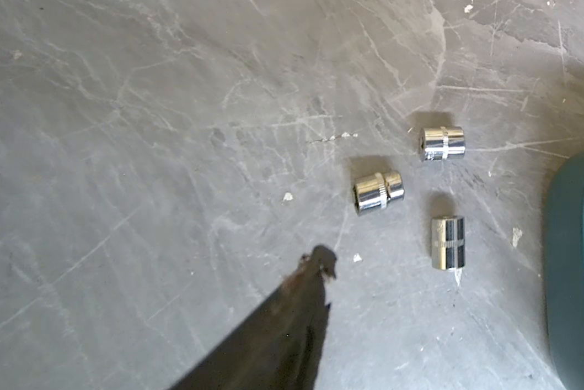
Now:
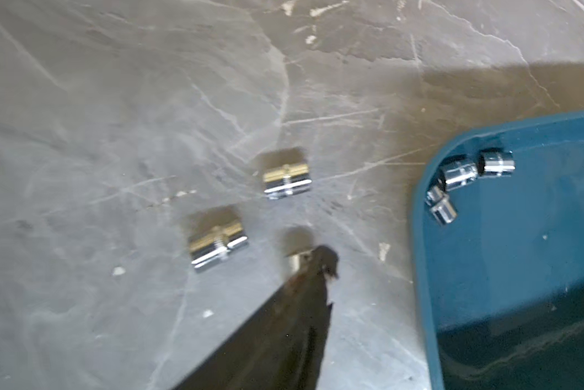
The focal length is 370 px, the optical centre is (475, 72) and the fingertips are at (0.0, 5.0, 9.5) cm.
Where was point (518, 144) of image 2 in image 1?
out of view
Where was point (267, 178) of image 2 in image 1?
[427, 136]
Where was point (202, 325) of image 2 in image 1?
[351, 269]
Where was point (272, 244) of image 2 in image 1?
[418, 204]
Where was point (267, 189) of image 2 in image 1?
[426, 148]
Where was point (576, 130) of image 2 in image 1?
out of view
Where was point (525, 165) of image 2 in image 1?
out of view
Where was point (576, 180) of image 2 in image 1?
out of view
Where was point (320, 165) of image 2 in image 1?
[467, 136]
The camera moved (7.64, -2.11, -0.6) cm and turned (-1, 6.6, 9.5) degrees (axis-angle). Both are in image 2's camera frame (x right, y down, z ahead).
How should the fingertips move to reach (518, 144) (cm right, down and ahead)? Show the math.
Same point in image 1: out of view, so can't triangulate
Depth: about 30.3 cm
Right of the camera: about 3.6 cm
Down from the camera: about 5.5 cm
From the fingertips = (right, down, depth) - fingertips = (3.6, 5.5, 30.3) - (0.0, 5.0, 9.5) = (3.6, 0.5, 20.8) cm
If I closed now, would that point be between the fingertips? no
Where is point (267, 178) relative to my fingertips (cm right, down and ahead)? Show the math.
Same point in image 1: (427, 136)
Lens distortion: small
Without the rotation = (427, 136) rotated by (1, -6.6, -9.5) degrees = (394, 141)
Disparity in x = 394 - 267 = 127 px
Pixels from centre = 394 - 475 = -81 px
Depth = (focal length * move right - pixels from centre * move ahead) / disparity = (370 * 7.64 - (-81) * (-0.6)) / 127 = (2826.8 - 48.6) / 127 = 2778.2 / 127 = 21.9 cm
Right of the camera: about -12.3 cm
Down from the camera: about 5.9 cm
From the fingertips = (right, down, depth) - fingertips = (-12.3, 5.9, 21.9) - (0.0, 5.0, 9.5) = (-12.3, 0.9, 12.4) cm
If I closed now, would that point be between the fingertips? no
